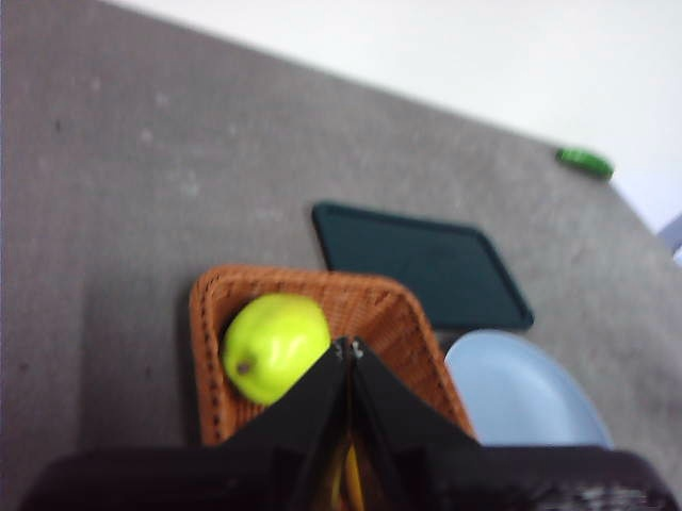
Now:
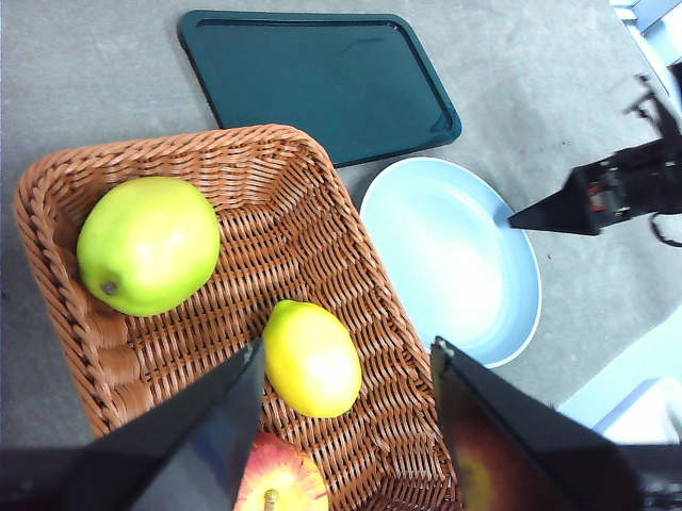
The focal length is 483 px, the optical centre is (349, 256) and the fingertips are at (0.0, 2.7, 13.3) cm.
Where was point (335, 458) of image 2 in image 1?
out of view
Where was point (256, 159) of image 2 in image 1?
[361, 303]
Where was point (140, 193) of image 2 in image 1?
[281, 301]
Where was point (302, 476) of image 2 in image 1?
out of view
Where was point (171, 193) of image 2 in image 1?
[303, 304]
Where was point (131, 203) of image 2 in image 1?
[274, 306]
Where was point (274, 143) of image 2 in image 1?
[378, 293]
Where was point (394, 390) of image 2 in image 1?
out of view
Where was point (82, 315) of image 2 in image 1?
[221, 383]
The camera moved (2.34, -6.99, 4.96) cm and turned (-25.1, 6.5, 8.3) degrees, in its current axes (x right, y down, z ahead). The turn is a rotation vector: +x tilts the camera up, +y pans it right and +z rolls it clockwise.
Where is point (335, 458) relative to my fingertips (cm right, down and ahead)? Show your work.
In image 1: out of view, so can't triangulate
Depth by eye ≈ 33.6 cm
Right of the camera = (x − centre x) × depth / focal length = (335 − 349) × 33.6 / 483 = -1.0 cm
Down from the camera = (y − centre y) × depth / focal length = (458 − 256) × 33.6 / 483 = 14.1 cm
Offset = (right, down, depth) − fingertips = (-1.0, 14.1, 33.6) − (0.0, 2.7, 13.3) = (-1.0, 11.4, 20.3) cm
Would the fingertips close on that exact spot? no
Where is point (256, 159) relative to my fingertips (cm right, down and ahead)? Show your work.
In image 1: (361, 303)
Lens distortion: small
Without the rotation = (361, 303) rotated by (25.1, -6.5, -8.3) degrees = (295, 87)
Shift in y = 87 − 159 = -72 px
Pixels from centre = 87 − 256 = -169 px
Depth = (focal length × move down − pixels from centre × move ahead) / shift = (483 × (-6.99) − (-169) × 4.96) / (-72) = (-3376.17 − (-838.24)) / (-72) = -2537.93 / (-72) = 35.2 cm
Right of the camera = (x − centre x) × depth / focal length = (256 − 349) × 35.2 / 483 = -6.8 cm
Down from the camera = (y − centre y) × depth / focal length = (159 − 256) × 35.2 / 483 = -7.1 cm
Offset = (right, down, depth) − fingertips = (-6.8, -7.1, 35.2) − (0.0, 2.7, 13.3) = (-6.8, -9.8, 21.9) cm
Would the fingertips close on that exact spot? no
